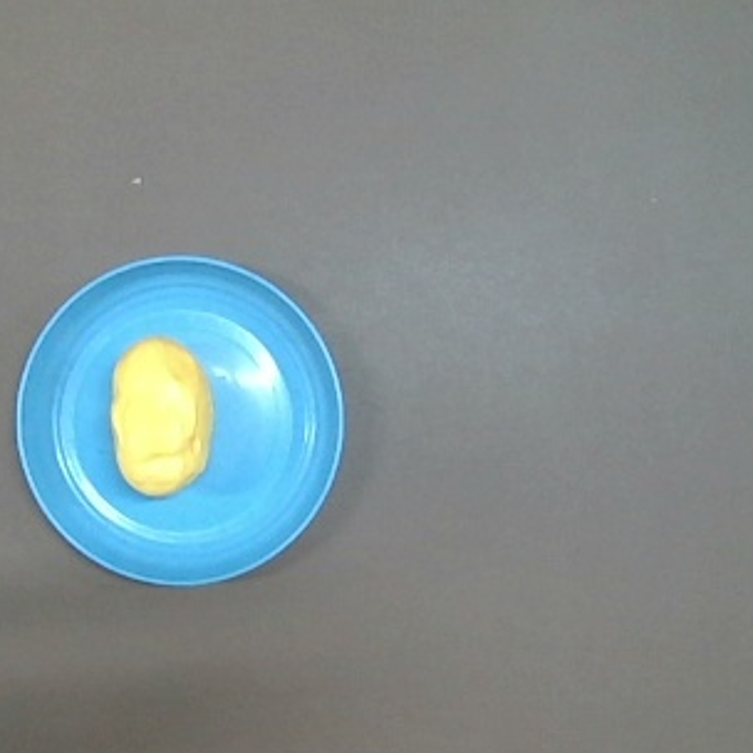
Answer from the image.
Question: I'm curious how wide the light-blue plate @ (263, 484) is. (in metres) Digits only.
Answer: 0.198

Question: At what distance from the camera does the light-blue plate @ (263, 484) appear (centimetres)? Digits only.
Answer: 59.1

